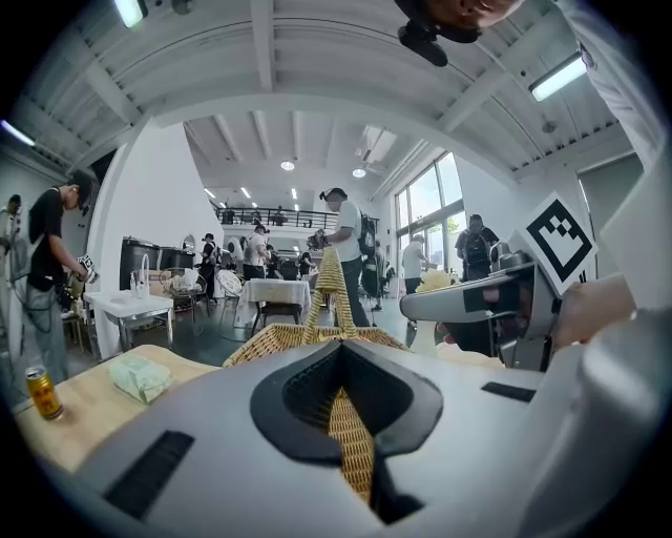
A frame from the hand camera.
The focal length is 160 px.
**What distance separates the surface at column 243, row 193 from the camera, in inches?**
approximately 223.2 in

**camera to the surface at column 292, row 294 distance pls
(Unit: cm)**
approximately 151.1 cm

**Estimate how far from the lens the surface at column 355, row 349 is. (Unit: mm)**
approximately 90 mm

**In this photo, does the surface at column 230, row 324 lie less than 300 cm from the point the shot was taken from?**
yep

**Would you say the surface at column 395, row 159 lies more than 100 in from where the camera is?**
yep

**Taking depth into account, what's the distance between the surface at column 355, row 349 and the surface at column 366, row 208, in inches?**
approximately 281.0 in

